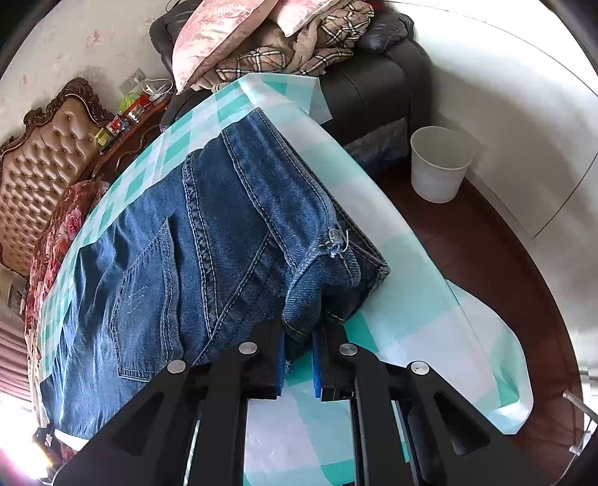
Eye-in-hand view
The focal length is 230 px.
Pixel [288, 417] is at a depth of 11.3 cm.
From the look of it, pixel [209, 137] is 28.6 cm from the camera.
Relative to the camera, pixel [165, 169] sits at a depth of 30.1 cm.
The photo places pixel [395, 139] at a depth of 72.5 cm.
